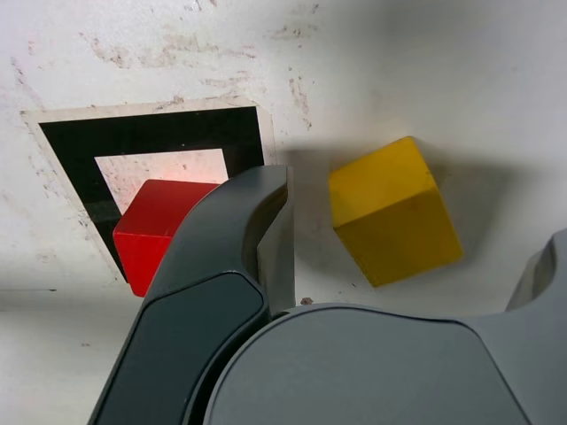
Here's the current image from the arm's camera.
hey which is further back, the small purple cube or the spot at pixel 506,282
Not in view
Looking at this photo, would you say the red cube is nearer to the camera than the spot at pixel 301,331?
No
